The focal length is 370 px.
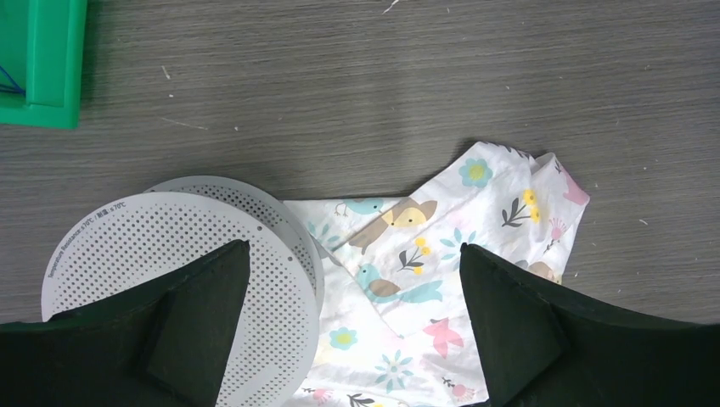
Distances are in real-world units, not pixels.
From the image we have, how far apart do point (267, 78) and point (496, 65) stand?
185 mm

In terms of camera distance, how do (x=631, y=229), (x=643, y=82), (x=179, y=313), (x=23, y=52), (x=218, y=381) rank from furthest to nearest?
(x=631, y=229) → (x=643, y=82) → (x=23, y=52) → (x=218, y=381) → (x=179, y=313)

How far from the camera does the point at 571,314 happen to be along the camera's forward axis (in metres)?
0.075

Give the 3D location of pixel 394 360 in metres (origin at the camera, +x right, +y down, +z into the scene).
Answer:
(0.033, 0.149, 0.351)

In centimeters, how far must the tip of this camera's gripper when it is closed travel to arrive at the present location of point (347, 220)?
16.5

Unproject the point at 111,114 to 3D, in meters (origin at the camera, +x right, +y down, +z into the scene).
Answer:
(-0.200, -0.073, 0.292)

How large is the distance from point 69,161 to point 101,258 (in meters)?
0.107

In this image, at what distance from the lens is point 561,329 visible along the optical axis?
0.249 feet

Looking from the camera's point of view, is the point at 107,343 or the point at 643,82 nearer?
the point at 107,343

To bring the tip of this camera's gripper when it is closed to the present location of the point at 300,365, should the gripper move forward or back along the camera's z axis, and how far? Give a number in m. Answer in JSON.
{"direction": "forward", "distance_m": 0.129}

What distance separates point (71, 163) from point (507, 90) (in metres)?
0.365

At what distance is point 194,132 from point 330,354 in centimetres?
23.4

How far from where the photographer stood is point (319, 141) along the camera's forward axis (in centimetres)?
30.5

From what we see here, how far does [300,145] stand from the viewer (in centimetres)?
30.5

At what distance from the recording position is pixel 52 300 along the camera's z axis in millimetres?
258

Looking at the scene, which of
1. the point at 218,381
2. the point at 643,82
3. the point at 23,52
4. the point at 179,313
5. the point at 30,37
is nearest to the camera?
the point at 179,313

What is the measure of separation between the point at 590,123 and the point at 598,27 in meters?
0.076

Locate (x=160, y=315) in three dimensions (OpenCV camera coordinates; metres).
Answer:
(-0.046, 0.025, 0.084)

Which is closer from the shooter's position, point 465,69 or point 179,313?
point 179,313

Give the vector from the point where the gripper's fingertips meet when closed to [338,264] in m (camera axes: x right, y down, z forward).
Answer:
(-0.017, 0.034, 0.176)

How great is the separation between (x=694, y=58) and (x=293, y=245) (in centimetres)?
37.0

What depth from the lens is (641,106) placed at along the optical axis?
0.309 m

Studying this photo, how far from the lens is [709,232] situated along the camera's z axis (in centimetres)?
34.2

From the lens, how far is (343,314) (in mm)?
338

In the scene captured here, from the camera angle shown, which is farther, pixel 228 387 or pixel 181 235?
pixel 228 387

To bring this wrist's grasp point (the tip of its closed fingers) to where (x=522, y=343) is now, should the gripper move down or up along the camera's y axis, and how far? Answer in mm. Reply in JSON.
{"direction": "down", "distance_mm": 18}

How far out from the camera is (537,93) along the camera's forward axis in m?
0.303
